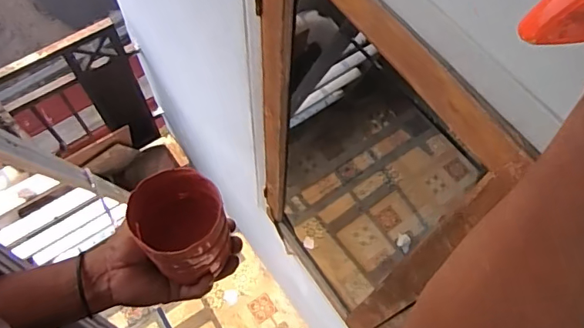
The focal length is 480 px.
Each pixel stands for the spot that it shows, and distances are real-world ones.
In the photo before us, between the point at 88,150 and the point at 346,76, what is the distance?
1178 mm

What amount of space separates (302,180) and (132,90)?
1.00m

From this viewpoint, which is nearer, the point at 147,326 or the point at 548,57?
the point at 548,57

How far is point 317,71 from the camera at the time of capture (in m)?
1.76

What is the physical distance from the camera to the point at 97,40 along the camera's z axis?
5.891ft

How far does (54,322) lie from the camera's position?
0.49 meters

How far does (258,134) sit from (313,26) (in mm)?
1276

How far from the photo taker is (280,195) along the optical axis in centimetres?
135.5

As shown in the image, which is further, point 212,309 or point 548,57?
point 212,309

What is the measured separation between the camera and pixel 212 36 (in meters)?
1.57

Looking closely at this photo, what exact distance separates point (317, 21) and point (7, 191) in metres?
1.71

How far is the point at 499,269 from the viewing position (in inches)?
10.34

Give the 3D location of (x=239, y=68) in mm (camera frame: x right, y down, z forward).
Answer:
(-172, -318, 1595)

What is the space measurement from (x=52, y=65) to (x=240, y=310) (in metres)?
1.33

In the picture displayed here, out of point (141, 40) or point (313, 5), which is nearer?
point (141, 40)

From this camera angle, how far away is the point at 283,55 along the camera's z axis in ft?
2.67

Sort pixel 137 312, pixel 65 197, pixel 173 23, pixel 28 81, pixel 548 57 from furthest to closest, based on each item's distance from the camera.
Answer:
pixel 137 312
pixel 28 81
pixel 173 23
pixel 65 197
pixel 548 57

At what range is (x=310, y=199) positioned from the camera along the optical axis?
2542 mm

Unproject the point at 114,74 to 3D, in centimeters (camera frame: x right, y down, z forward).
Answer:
(-71.8, -36.3, 194.7)

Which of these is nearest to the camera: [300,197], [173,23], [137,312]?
[173,23]

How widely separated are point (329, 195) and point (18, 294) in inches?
83.08

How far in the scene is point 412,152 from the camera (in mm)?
2775

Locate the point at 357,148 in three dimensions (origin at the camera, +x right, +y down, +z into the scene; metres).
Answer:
(0.368, -0.088, 2.690)
